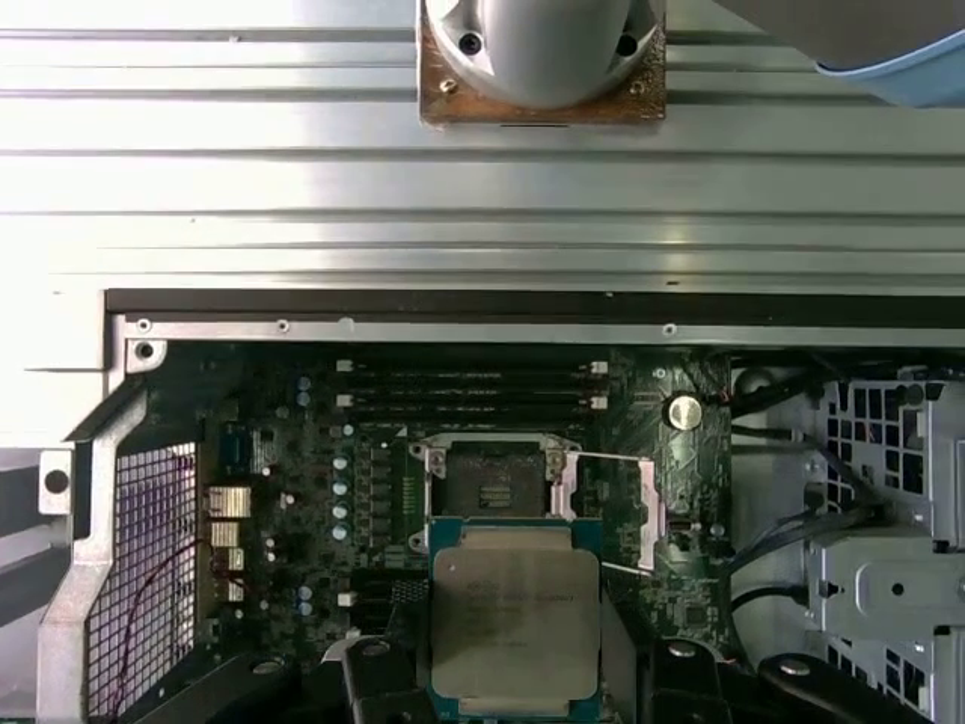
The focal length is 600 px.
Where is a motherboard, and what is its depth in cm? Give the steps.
Position in the image: (347, 445)
Endpoints: (207, 505), (729, 505)
Span in pixels = 729 - 207 = 522 px
Physical span ~ 30.2 cm
Depth = focal length * physical span / span in pixels = 600 * 30.2 / 522 = 34.7 cm
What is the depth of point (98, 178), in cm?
38.6
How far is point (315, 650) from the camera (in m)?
0.36
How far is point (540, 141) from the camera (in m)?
0.39
